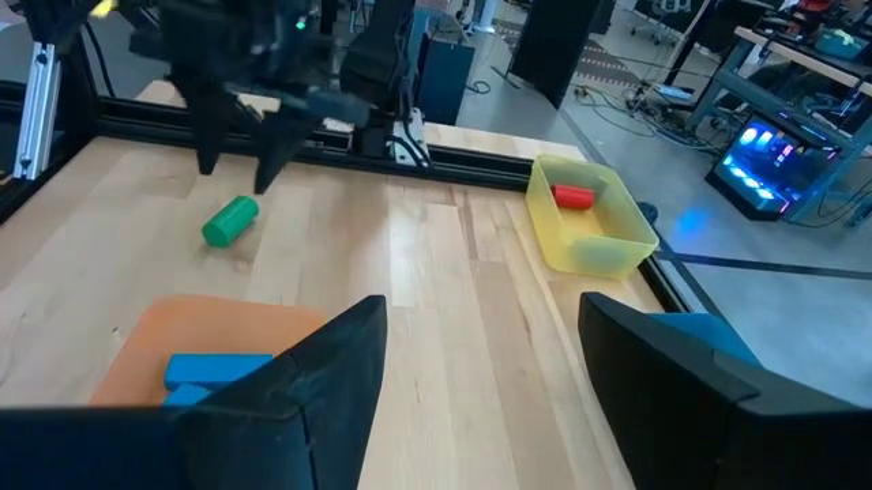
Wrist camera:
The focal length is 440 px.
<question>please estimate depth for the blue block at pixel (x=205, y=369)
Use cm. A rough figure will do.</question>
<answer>33</answer>
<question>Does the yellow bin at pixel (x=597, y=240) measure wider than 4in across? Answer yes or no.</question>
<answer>yes</answer>
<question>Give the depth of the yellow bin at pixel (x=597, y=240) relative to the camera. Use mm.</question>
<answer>512</answer>
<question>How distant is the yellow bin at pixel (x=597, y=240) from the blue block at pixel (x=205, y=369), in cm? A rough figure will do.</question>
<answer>42</answer>
